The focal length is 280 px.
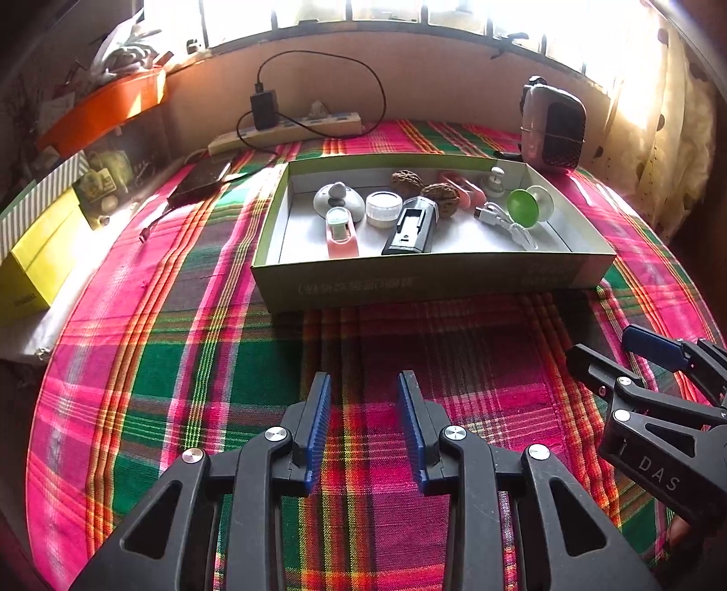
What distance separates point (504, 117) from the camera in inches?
17.50

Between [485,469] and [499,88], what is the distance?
0.65 meters

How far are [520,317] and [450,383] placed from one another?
65 millimetres

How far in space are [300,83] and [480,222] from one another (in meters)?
0.45

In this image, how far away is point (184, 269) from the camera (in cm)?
18.8

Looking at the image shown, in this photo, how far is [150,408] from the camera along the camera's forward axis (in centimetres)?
11.7

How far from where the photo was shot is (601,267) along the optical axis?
14.4 cm

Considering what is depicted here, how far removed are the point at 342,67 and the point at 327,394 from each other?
1.792ft

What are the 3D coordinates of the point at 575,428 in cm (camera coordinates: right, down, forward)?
(11.0, 6.1, 10.4)

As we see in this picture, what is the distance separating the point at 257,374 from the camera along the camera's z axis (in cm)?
13.3

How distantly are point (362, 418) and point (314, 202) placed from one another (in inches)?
6.14

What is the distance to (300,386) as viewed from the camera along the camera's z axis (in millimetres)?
129

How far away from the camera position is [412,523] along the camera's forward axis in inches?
3.44

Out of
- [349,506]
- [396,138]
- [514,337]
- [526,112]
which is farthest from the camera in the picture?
[396,138]

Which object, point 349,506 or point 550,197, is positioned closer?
point 349,506

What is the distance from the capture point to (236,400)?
124 mm

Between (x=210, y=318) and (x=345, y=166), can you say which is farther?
(x=345, y=166)

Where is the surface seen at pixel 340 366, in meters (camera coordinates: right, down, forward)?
(-0.011, 0.028, 0.135)

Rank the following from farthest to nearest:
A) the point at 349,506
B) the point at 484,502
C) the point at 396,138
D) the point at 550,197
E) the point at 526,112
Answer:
1. the point at 396,138
2. the point at 526,112
3. the point at 550,197
4. the point at 349,506
5. the point at 484,502

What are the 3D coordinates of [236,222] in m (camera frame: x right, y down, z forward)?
(-0.112, -0.077, 0.223)

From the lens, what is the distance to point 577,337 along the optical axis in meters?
0.14

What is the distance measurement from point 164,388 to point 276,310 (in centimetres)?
8.3

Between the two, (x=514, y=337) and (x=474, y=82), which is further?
(x=474, y=82)
